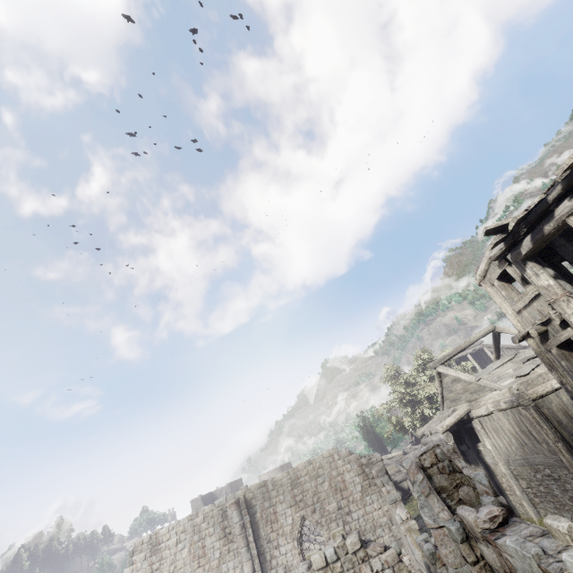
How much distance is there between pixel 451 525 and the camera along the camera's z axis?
6133mm

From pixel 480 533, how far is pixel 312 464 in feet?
54.4

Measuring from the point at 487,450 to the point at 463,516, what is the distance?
1419 centimetres

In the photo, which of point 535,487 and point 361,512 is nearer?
point 535,487

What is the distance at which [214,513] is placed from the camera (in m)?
19.4

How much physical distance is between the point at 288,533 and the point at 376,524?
562 cm

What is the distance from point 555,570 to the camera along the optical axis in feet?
12.4

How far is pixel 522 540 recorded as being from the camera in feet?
14.7

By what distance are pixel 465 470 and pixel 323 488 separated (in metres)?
15.4

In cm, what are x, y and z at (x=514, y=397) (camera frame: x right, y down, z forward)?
(1037, 503, 1304)

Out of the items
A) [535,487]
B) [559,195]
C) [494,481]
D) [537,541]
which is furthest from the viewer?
[494,481]

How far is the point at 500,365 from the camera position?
15242 millimetres

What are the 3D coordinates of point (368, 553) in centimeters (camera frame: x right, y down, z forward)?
(297, 970, 1040)

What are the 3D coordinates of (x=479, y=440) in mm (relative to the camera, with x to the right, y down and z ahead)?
(11764, 9362, 17469)

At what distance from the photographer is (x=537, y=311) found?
982 cm

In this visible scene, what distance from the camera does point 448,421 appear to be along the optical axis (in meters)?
16.7

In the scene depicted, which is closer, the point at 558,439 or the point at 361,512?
the point at 558,439

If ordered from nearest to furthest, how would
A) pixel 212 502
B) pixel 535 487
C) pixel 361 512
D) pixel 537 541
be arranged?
pixel 537 541 < pixel 535 487 < pixel 361 512 < pixel 212 502

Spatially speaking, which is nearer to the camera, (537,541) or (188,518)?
(537,541)

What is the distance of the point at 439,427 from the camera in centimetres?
1662

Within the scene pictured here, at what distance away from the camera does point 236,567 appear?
18.0 metres

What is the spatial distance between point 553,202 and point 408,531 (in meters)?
16.2

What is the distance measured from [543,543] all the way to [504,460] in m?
14.5
